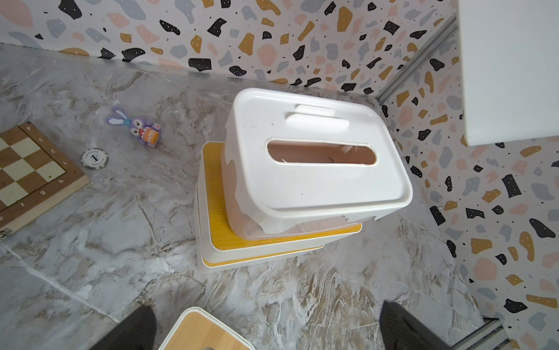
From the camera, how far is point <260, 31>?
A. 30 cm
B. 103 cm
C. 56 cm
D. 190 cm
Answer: C.
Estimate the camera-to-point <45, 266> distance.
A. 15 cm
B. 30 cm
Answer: B.
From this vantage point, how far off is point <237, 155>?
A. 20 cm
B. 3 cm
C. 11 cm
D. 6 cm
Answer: A.
